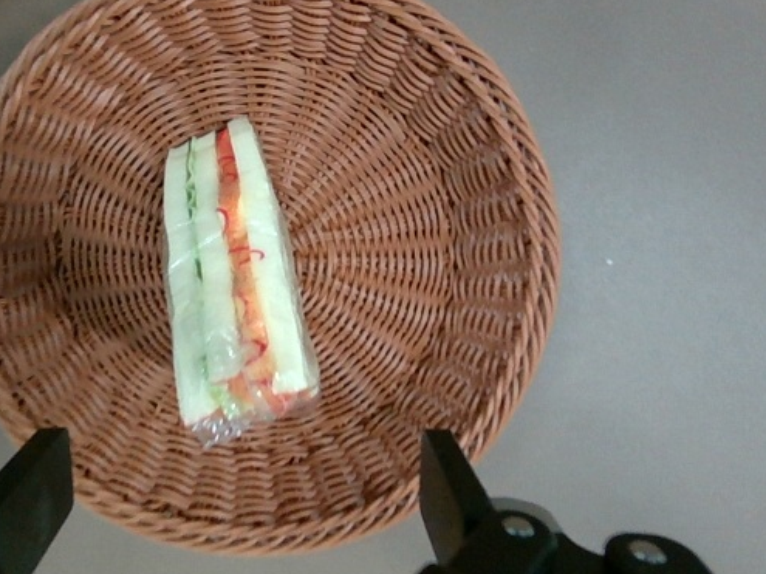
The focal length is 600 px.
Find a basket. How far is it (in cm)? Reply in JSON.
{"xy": [415, 99], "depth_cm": 30.9}
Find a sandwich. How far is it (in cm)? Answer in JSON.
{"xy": [231, 285], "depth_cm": 24.1}
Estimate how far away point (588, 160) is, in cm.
33.9
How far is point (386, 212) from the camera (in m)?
0.320
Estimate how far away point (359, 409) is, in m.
0.335
